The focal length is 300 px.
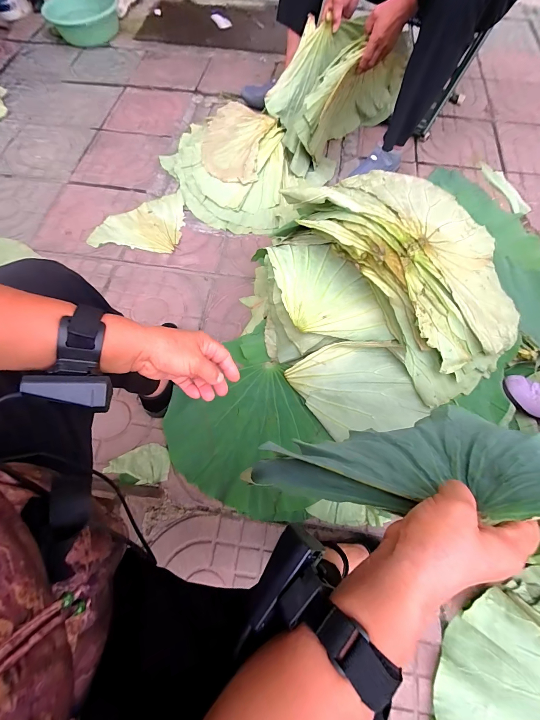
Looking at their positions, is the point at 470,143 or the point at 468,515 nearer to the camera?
the point at 468,515

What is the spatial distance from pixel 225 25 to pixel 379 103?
1.084 meters

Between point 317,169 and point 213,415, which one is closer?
point 213,415

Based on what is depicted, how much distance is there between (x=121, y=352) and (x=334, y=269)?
50.9cm

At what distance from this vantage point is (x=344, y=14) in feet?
2.917

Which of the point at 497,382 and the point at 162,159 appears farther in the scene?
the point at 162,159

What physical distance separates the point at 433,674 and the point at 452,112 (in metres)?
1.722

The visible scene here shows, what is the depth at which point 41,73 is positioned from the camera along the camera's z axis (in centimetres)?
133.2

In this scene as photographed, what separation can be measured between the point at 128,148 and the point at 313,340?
3.474 ft

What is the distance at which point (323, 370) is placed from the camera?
694 mm

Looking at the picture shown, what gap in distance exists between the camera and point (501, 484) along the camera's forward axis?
0.845ft

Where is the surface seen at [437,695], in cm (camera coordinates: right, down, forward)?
(29.3, 58.5, 52.7)

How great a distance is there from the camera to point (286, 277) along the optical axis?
2.176 ft

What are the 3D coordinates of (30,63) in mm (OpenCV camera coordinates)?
(-1092, -1351, 1376)

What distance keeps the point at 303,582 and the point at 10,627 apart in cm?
17.4

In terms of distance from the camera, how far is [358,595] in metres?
0.206

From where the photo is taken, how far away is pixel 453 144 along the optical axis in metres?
1.131

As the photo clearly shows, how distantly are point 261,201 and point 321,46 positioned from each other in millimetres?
502

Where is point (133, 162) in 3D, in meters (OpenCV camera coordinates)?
(-0.493, -0.712, 1.090)

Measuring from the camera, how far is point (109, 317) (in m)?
0.299

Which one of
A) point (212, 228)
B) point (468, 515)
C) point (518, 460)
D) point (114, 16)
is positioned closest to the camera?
point (468, 515)

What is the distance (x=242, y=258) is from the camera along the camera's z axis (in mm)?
918

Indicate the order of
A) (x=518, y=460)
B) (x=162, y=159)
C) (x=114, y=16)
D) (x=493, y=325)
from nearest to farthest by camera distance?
(x=518, y=460), (x=493, y=325), (x=162, y=159), (x=114, y=16)
